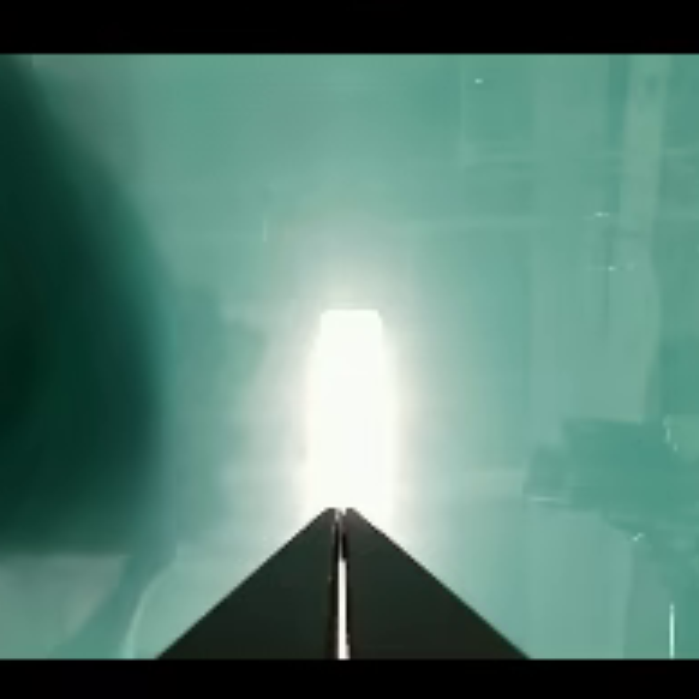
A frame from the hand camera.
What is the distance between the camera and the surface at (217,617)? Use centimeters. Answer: Its depth is about 11.2 centimeters.
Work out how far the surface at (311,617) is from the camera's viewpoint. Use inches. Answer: Roughly 4.5 inches.
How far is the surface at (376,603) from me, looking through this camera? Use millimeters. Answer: Depth: 119 millimeters.
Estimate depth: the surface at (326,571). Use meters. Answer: Somewhere near 0.131 meters.
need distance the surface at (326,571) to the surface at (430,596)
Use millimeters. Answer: Straight line: 19 millimeters.
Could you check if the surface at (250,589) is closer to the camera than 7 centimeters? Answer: no
